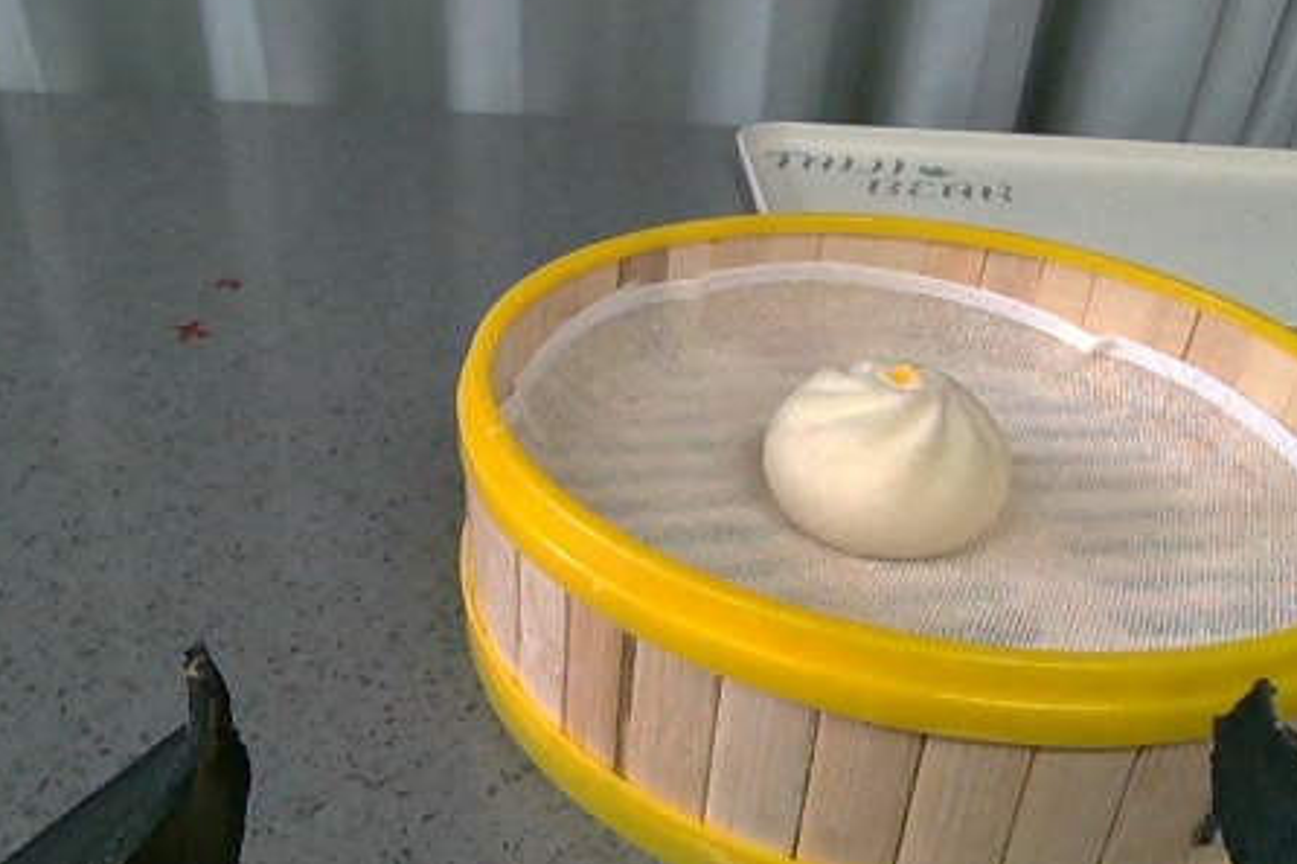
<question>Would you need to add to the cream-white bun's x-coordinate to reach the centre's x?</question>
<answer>No.</answer>
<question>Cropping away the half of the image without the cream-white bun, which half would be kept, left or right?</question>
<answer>Right.</answer>
